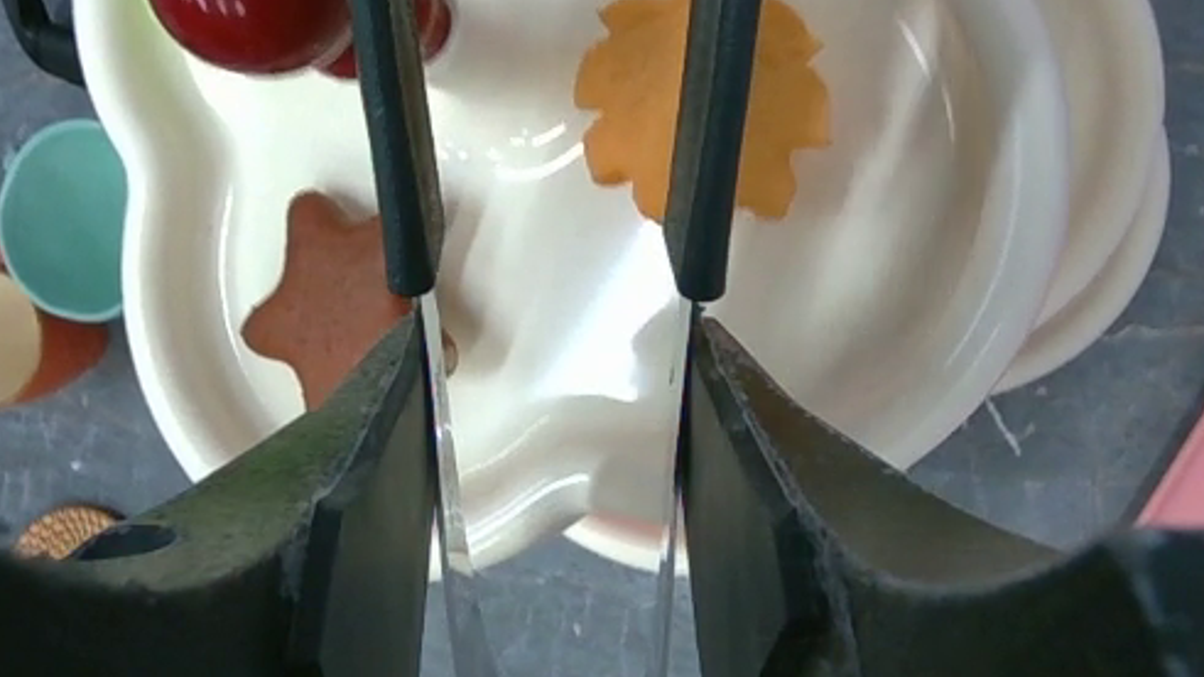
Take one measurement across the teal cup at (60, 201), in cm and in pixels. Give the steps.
Actual size ≈ 8.6 cm
Edges: (56, 316), (64, 122)
Size in the image = √((64 − 56)² + (316 − 122)²) = 194 px
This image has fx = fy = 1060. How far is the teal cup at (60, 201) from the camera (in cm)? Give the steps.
Depth = focal length × actual size / size in the image = 1060 × 8.6 / 194 = 47.0 cm
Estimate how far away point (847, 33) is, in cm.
17.0
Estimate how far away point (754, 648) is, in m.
0.086
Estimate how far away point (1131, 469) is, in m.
0.371
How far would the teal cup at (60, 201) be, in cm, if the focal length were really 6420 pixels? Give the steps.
Depth = focal length × actual size / size in the image = 6420 × 8.6 / 194 = 284.6 cm
